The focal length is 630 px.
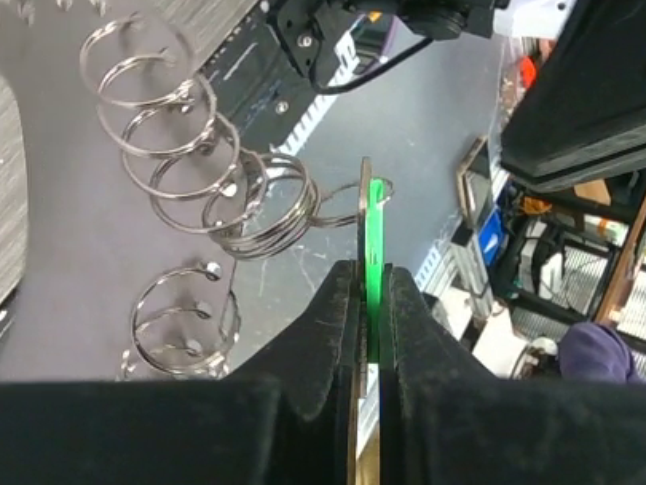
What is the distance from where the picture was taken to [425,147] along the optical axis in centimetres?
72.5

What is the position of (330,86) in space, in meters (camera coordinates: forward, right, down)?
(0.529, 0.007, -0.133)

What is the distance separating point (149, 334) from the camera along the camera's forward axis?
1.552 feet

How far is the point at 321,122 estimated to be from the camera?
1.805 ft

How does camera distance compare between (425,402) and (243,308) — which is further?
(243,308)

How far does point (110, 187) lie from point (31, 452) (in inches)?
15.31

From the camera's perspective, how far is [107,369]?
1.478ft

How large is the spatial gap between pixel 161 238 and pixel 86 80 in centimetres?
12.9

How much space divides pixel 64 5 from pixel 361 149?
33.4cm

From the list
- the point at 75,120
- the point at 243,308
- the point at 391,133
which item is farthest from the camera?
the point at 391,133

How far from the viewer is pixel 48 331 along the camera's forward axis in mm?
400

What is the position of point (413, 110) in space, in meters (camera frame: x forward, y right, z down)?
(0.677, 0.101, -0.145)

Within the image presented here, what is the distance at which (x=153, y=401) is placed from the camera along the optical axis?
0.115ft

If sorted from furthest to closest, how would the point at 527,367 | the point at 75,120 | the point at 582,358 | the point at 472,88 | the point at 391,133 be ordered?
the point at 527,367 → the point at 582,358 → the point at 472,88 → the point at 391,133 → the point at 75,120

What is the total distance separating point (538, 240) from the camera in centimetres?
360.8

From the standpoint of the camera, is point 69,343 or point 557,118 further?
point 69,343

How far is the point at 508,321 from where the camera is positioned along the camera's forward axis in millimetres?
1057

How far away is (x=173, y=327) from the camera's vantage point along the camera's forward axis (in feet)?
1.617

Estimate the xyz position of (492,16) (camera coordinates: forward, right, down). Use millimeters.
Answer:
(416, 117, -157)

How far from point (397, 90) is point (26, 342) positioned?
1.366ft

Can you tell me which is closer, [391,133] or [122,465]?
[122,465]

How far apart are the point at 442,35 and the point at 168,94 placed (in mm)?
200

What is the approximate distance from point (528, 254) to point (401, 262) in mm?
3050
